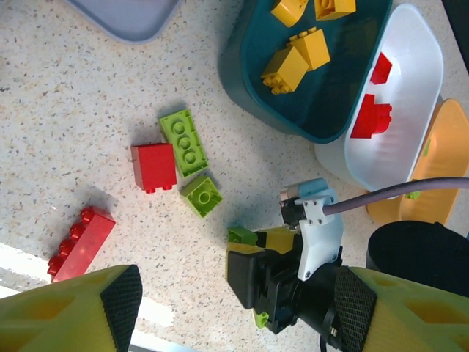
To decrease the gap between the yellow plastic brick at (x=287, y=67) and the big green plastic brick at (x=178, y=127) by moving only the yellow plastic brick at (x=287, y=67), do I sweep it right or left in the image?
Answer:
left
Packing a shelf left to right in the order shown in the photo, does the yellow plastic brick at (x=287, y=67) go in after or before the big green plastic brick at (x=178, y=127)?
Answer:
after
